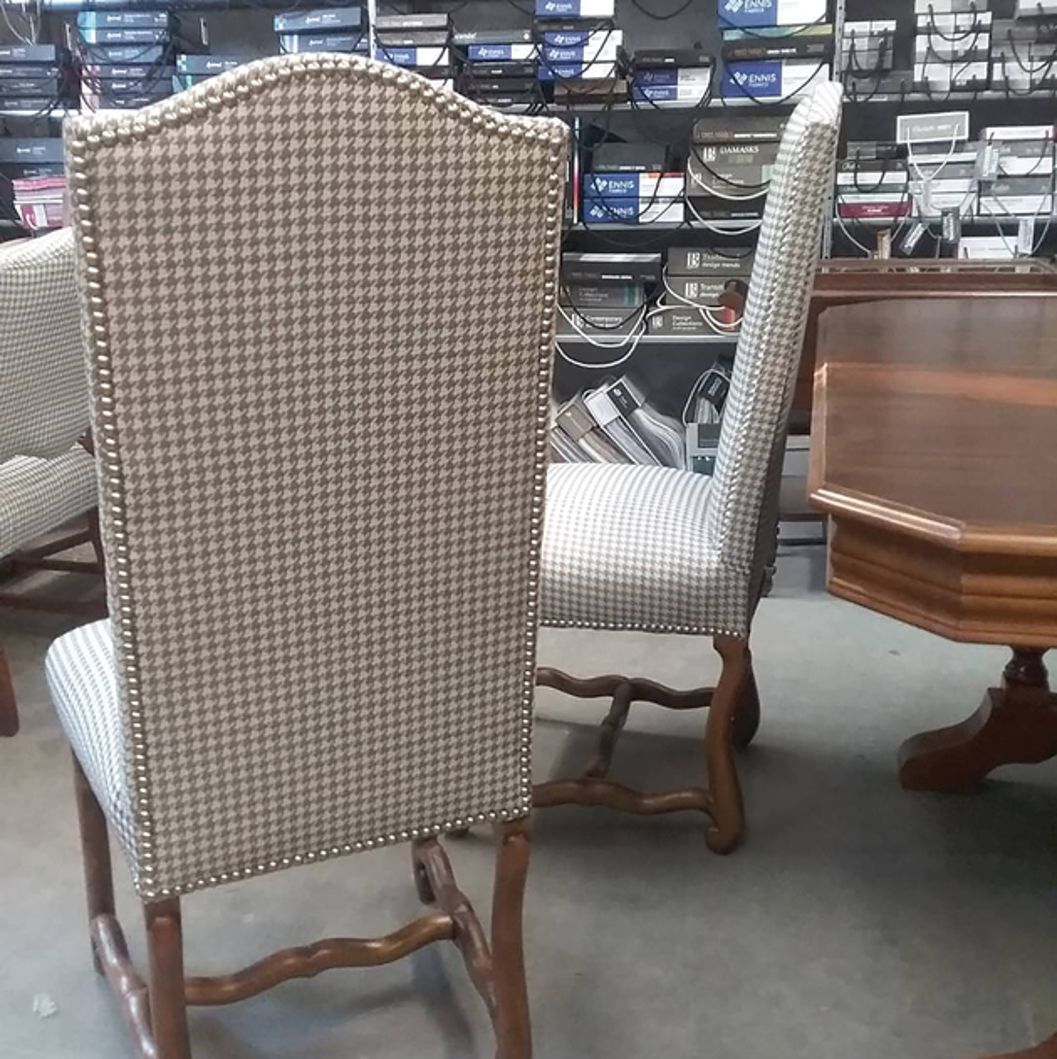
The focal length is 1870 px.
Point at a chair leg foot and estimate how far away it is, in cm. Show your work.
Position in the image: (725, 747)
Endpoints: (722, 851), (730, 636)
Span in the image = sqrt((730 - 722)^2 + (851 - 636)^2) = 215 px
True span ≈ 30.7 cm
Distance = focal length * true span / span in the image = 1870 * 30.7 / 215 = 267.0 cm
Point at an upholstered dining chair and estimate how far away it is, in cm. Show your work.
Position in the image: (697, 521)
Endpoints: (609, 803), (824, 84)
Span in the image = sqrt((824 - 609)^2 + (803 - 84)^2) = 750 px
True span ≈ 102.7 cm
Distance = focal length * true span / span in the image = 1870 * 102.7 / 750 = 256.1 cm
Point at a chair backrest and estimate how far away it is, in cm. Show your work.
Position in the image: (316, 452)
Endpoints: (316, 855), (322, 56)
Span in the image = sqrt((322 - 316)^2 + (855 - 56)^2) = 799 px
True span ≈ 78.7 cm
Distance = focal length * true span / span in the image = 1870 * 78.7 / 799 = 184.2 cm
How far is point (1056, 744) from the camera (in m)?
2.887
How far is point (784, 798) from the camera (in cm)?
288.8
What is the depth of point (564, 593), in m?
2.588
